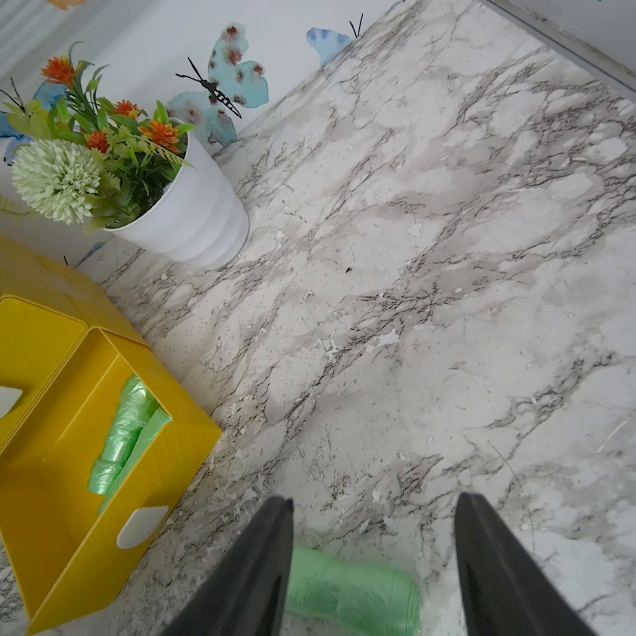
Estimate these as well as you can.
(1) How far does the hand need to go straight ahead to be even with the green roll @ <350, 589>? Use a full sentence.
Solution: The approach depth from the fingertips to the green roll @ <350, 589> is about 0.074 meters.
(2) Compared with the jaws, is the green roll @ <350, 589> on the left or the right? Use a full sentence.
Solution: Relative to the gripper, the green roll @ <350, 589> is on the left.
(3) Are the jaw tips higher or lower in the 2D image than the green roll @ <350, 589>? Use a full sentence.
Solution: The jaw tips are higher in the 2D image.
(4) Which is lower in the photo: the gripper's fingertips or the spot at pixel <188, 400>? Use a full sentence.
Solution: The gripper's fingertips are lower in the photo.
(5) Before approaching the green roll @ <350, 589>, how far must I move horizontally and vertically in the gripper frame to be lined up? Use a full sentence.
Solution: The sideways and vertical offset from the gripper's axis to the green roll @ <350, 589> is 0.011 meters left and 0.172 meters down.
